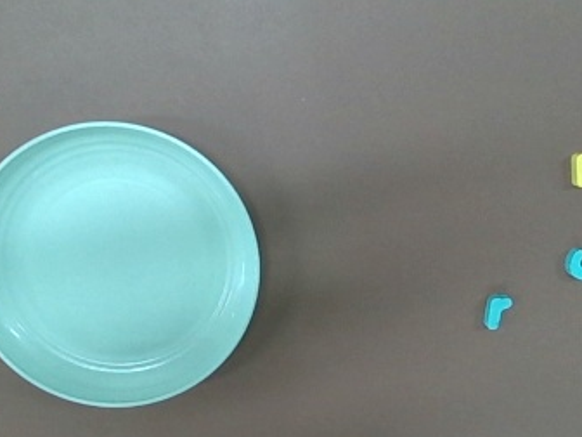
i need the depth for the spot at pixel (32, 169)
~43.5 centimeters
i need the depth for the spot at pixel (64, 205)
~44.9 centimeters
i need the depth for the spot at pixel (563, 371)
~51.9 centimeters
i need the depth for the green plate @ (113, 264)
~46.0 centimeters
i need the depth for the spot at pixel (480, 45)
~46.4 centimeters
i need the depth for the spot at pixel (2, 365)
~47.0 centimeters
